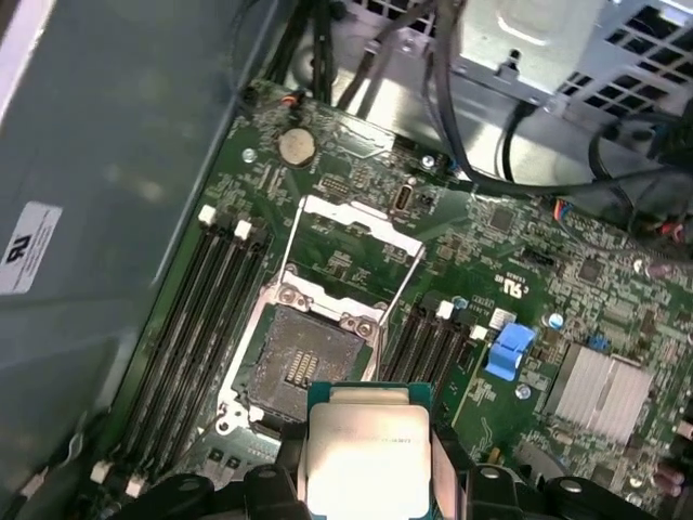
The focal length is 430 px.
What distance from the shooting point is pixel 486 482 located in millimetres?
103

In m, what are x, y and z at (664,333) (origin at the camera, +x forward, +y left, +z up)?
(0.243, -0.183, -0.039)

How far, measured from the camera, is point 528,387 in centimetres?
24.2

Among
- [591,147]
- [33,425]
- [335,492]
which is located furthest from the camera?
[591,147]

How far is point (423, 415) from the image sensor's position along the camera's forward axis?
0.149m

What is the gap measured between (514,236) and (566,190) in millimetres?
36

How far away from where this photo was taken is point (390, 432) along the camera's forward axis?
148 mm

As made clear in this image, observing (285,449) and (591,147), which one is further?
(591,147)

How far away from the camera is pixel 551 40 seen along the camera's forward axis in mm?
163

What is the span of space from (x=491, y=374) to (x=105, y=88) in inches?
8.83

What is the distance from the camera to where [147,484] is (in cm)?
22.6

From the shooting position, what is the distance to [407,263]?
9.55 inches

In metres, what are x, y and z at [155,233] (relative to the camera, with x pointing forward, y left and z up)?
(0.213, 0.094, 0.015)

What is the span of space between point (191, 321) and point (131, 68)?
13.9 cm

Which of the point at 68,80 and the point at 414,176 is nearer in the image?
the point at 68,80

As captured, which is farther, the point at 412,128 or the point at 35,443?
the point at 412,128

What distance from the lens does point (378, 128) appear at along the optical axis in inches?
9.56

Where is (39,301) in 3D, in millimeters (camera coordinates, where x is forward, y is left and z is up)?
(146, 105, -13)

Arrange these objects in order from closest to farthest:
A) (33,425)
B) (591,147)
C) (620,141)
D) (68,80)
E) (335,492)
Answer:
(68,80) < (335,492) < (33,425) < (591,147) < (620,141)

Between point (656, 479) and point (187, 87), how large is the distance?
1.050 feet

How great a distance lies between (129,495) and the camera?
237 mm

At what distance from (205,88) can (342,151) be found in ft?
0.261

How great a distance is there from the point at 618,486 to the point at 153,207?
29.2 cm
